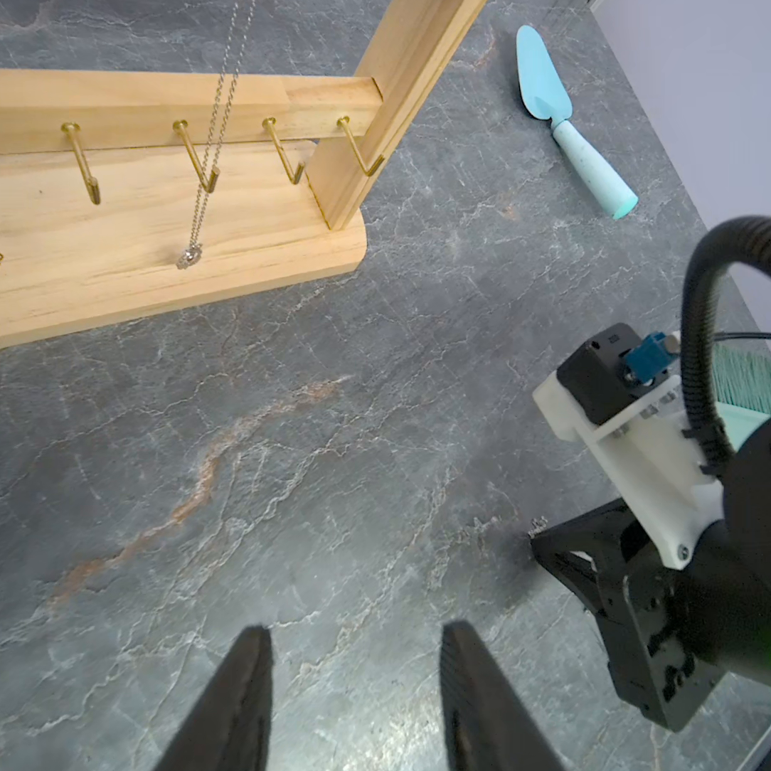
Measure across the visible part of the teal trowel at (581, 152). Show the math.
Real span ≈ 18.6 cm
Edges: (516, 44), (621, 217)
Span in the image = √((621 - 516)² + (217 - 44)²) = 202 px
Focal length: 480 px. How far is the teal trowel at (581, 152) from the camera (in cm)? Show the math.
Depth = focal length × real span / span in the image = 480 × 18.6 / 202 = 44.2 cm
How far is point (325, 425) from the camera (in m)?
0.27
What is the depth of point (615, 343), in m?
0.19
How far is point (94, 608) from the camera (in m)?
0.20
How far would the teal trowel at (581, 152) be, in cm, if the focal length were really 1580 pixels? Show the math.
Depth = focal length × real span / span in the image = 1580 × 18.6 / 202 = 145.5 cm
